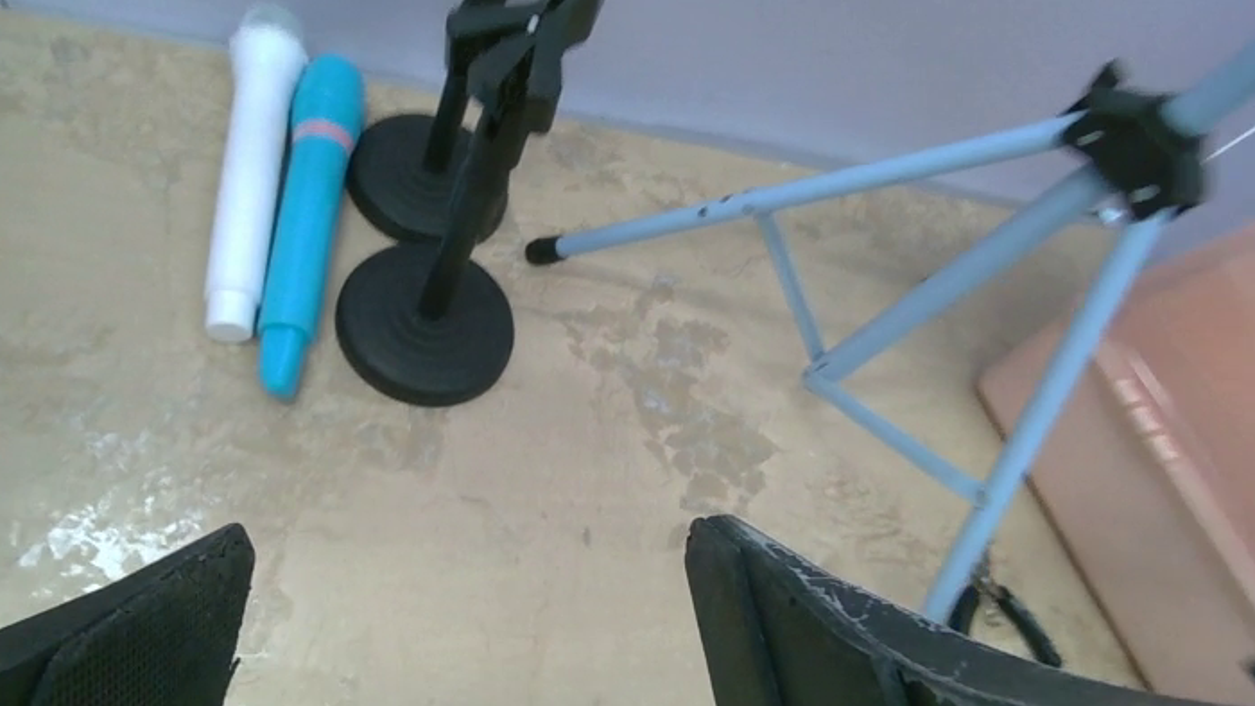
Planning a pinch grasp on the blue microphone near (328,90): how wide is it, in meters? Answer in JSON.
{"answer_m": 0.032}
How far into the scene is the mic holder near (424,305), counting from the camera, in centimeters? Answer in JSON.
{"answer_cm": 45.1}
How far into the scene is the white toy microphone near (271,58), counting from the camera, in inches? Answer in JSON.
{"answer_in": 18.8}
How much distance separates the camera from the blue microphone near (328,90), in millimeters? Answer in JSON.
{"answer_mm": 483}
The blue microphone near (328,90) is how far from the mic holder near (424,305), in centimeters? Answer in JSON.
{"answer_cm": 15.7}
